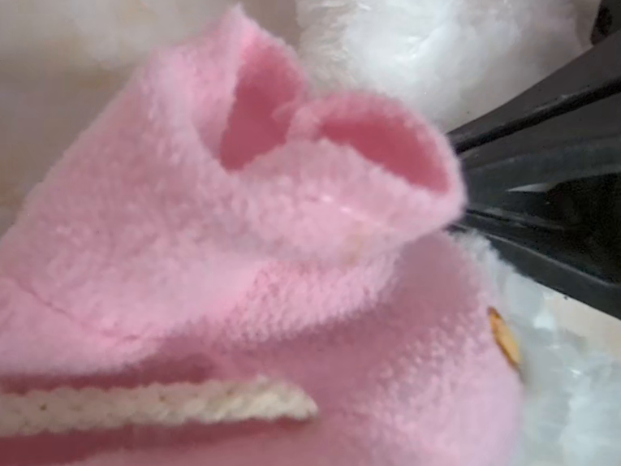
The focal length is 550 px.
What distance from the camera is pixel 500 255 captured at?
16.1 cm

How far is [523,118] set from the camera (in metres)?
0.144

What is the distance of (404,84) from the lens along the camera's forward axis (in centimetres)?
15.8

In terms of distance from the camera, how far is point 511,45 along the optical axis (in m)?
0.171

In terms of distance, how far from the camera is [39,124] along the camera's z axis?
0.536 feet

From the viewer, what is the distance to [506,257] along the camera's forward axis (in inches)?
6.33

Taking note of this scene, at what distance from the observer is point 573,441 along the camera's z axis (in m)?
0.278

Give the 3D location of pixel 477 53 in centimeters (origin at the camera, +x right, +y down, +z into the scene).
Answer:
(4.8, -5.0, 16.6)

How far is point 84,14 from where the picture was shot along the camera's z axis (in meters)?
0.174

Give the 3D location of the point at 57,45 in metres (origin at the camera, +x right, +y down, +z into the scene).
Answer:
(-0.085, -0.059, 0.168)

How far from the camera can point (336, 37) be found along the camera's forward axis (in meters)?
0.150

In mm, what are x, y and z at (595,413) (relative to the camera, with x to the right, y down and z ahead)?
(132, 78, 287)

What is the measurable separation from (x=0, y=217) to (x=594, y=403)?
273mm
